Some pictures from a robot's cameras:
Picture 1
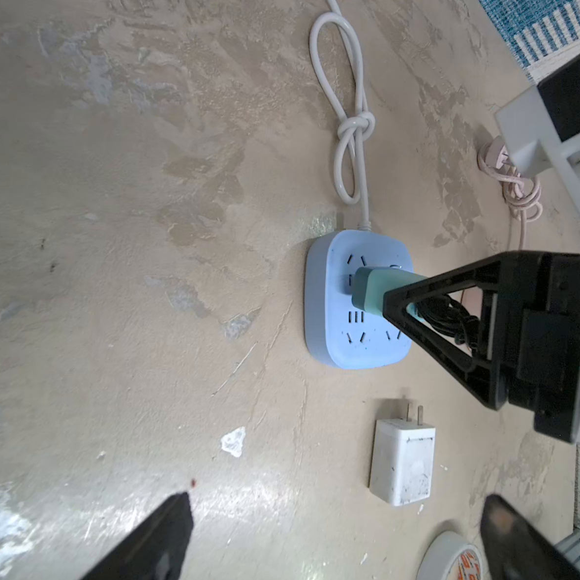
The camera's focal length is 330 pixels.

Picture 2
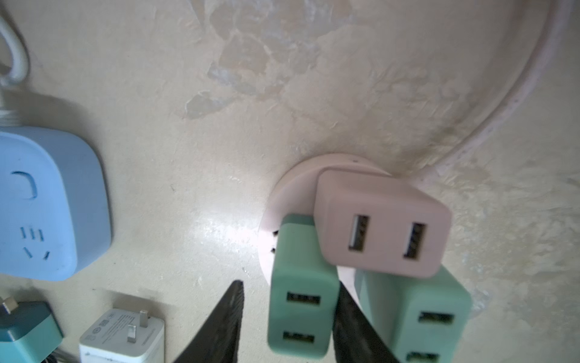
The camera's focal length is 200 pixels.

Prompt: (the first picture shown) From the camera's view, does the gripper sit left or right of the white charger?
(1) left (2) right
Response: 1

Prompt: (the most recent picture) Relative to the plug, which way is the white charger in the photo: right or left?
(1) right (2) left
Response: 2

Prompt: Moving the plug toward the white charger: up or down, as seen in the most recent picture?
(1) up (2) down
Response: 2

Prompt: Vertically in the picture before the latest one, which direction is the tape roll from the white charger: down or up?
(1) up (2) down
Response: 2

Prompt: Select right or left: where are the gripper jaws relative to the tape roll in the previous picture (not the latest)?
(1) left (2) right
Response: 1

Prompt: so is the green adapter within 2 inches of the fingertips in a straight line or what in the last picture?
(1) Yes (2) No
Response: 1

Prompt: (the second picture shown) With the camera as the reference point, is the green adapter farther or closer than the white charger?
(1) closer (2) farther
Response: 1

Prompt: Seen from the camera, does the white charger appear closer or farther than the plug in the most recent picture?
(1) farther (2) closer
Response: 1

